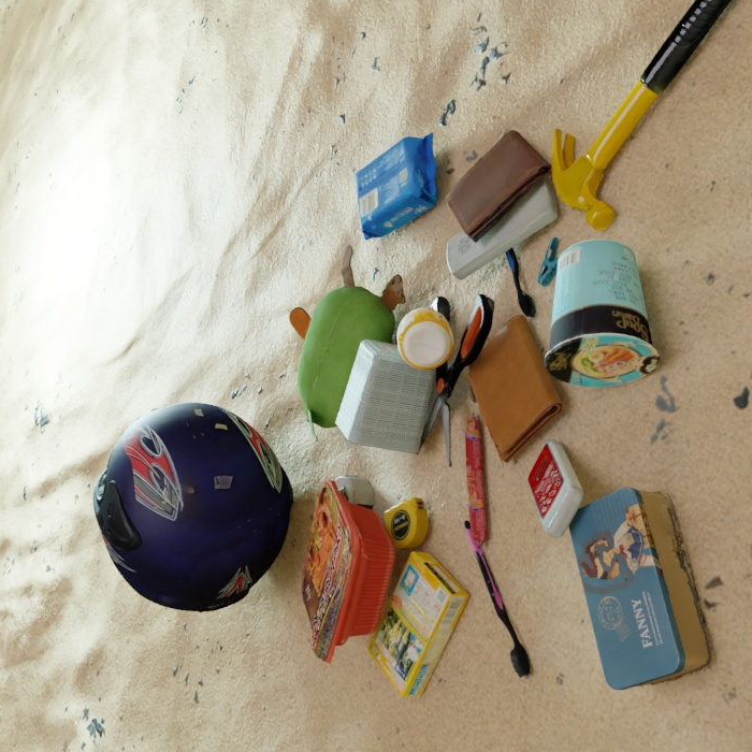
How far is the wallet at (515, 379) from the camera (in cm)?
108.2
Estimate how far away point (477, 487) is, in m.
1.096
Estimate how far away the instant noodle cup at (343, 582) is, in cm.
117.0
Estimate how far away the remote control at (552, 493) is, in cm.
97.6
